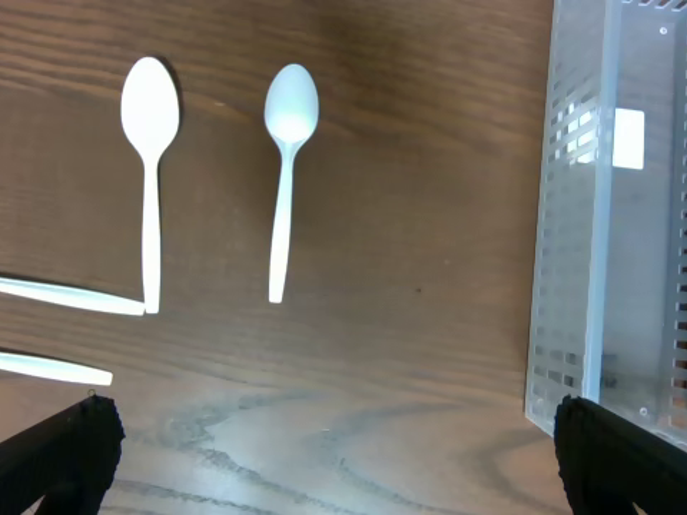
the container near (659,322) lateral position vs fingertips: Right 9.5 in
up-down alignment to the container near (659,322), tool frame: Down 4.8 in
